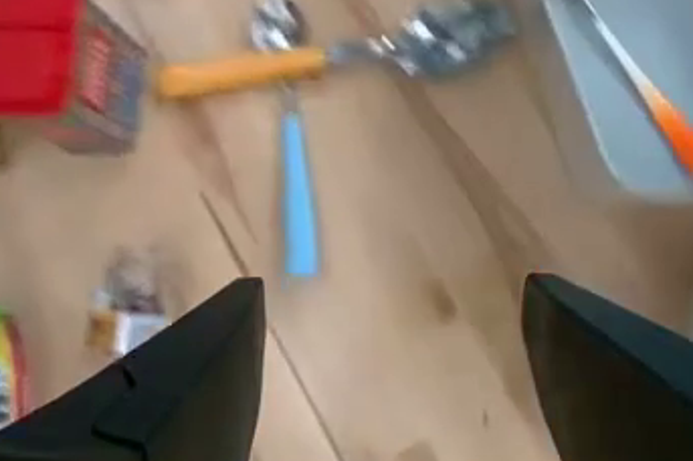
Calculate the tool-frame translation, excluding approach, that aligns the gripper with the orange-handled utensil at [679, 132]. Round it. It's 15 cm to the right and 3 cm down.
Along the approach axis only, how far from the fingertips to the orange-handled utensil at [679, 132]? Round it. About 22 cm.
